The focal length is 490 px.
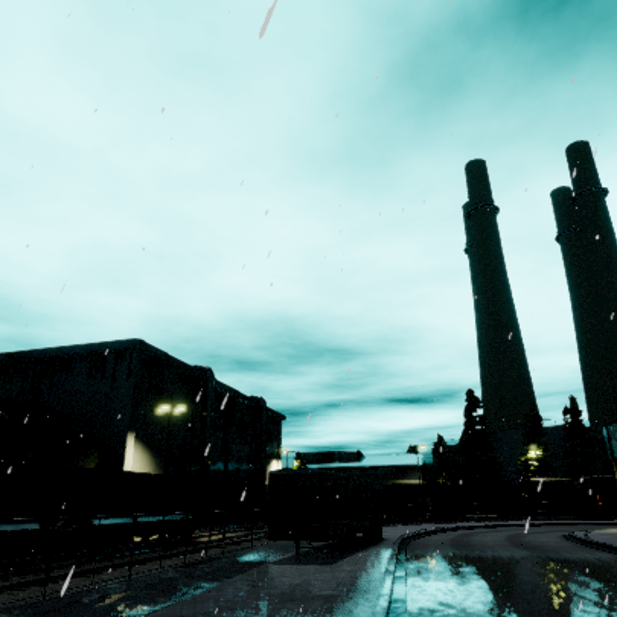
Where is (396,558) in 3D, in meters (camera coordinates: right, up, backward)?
(4.09, -11.92, -22.29)

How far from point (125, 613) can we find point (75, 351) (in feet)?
110

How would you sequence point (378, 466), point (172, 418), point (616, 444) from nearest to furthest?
point (616, 444) < point (172, 418) < point (378, 466)

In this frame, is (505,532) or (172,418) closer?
(505,532)

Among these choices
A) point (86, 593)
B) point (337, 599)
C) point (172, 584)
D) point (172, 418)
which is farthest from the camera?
point (172, 418)

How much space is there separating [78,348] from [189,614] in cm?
3595

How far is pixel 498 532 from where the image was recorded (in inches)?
1650

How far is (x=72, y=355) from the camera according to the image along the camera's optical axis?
42821 mm

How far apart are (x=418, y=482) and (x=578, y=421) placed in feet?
82.4

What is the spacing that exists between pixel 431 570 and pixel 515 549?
37.0 feet

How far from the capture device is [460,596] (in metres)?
14.1

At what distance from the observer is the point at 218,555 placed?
24.1 meters

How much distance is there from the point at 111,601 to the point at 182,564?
7.68 meters

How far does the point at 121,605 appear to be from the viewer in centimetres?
1300

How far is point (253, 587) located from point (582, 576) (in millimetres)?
12266

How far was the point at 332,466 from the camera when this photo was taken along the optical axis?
7552 cm

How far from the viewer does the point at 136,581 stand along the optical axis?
1653 cm

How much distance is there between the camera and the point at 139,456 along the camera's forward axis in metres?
40.4

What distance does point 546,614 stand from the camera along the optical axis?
1176cm

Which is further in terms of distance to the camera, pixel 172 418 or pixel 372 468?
pixel 372 468

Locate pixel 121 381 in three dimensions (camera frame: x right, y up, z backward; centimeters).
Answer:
(-1609, -669, -4101)

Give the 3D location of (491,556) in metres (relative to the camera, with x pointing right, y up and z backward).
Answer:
(9.14, -12.73, -24.05)

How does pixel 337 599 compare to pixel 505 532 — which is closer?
pixel 337 599
